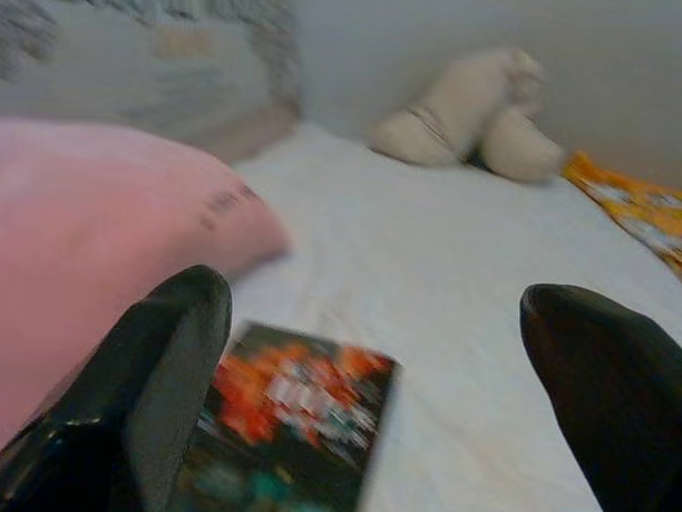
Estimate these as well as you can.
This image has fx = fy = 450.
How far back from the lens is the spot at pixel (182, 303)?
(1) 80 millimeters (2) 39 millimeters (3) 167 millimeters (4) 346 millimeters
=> (1)
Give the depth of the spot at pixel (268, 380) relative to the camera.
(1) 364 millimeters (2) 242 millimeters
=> (1)
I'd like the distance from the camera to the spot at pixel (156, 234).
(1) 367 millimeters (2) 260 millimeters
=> (1)
